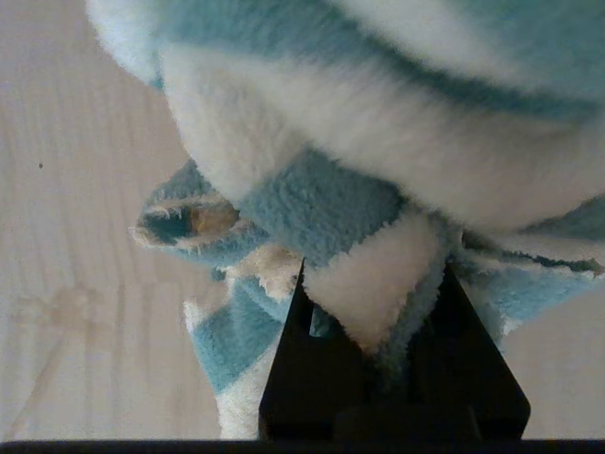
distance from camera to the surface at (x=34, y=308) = 10 in.
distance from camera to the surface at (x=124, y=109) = 9 in.
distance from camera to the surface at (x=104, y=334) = 9 in.
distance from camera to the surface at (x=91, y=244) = 9 in.
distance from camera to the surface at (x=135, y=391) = 9 in.
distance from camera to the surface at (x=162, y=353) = 9 in.
